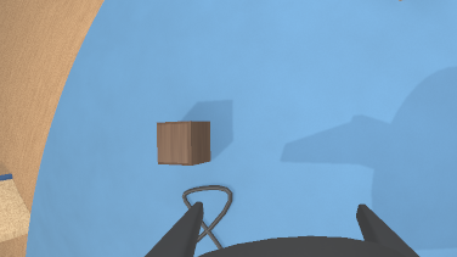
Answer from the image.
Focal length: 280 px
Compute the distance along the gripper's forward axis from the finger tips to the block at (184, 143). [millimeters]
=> 33 millimeters.
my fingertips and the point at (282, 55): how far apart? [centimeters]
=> 8.4 centimeters.
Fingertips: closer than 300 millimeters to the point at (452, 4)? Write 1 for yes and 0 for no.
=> 1
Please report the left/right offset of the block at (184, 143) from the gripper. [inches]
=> Left 2.0 inches.
